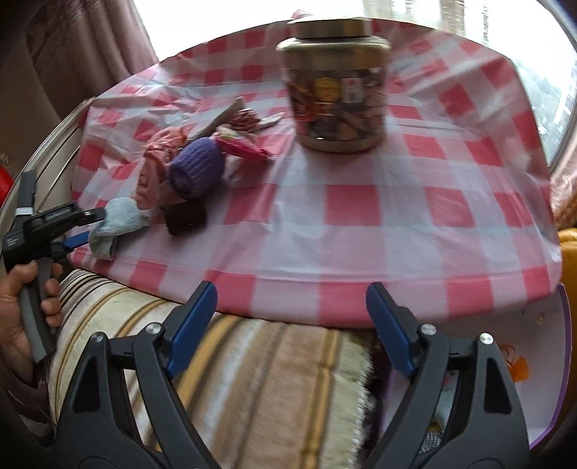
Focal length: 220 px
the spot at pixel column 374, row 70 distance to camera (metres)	0.18
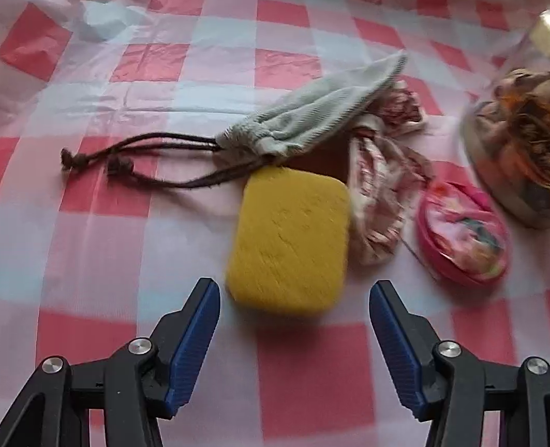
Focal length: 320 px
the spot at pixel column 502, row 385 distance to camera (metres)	0.06
